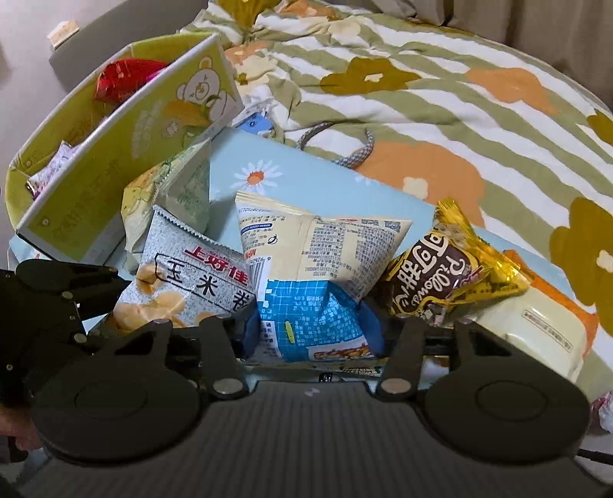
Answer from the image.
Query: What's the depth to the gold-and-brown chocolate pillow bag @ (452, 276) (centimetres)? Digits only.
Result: 14.2
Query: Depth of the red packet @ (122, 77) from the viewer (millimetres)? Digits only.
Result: 286
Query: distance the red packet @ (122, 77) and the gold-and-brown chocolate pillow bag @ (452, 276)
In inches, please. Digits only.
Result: 17.5
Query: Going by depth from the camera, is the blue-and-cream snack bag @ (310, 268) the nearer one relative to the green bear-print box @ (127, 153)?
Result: Yep
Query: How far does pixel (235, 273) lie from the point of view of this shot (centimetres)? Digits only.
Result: 16.7
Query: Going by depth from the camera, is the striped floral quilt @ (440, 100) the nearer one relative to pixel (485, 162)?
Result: Nope
